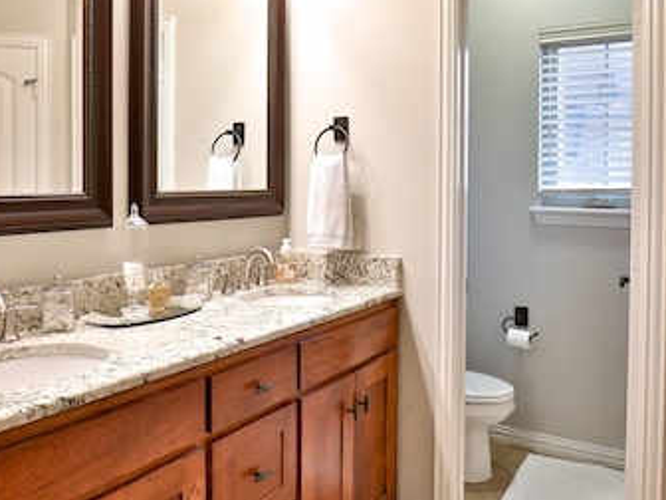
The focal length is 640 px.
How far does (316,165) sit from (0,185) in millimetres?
1135

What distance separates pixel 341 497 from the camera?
217 centimetres

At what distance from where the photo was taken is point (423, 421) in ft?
8.07

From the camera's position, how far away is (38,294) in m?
1.71

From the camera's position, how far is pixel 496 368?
327cm

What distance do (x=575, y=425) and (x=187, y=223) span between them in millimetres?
2044

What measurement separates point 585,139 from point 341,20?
130cm

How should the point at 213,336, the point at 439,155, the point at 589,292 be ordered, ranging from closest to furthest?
the point at 213,336
the point at 439,155
the point at 589,292

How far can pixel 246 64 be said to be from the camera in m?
2.43

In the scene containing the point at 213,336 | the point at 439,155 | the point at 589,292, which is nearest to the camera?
the point at 213,336

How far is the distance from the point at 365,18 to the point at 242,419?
1536mm

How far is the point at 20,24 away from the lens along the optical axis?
66.6 inches

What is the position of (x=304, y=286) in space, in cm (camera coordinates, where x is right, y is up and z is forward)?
(-11, -13, 245)

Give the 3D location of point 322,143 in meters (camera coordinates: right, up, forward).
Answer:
(-0.04, 0.43, 2.56)

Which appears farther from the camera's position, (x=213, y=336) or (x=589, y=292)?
(x=589, y=292)

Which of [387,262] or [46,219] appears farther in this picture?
[387,262]

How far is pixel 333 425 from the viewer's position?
2.10m

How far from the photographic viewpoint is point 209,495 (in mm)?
1612

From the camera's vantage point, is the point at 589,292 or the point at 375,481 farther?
the point at 589,292

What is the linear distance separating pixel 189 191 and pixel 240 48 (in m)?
0.61

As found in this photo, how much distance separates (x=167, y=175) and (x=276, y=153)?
1.84 ft

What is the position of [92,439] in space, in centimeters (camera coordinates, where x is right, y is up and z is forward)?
(-48, -37, 130)

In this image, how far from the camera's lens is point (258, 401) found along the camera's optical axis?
1.76 meters
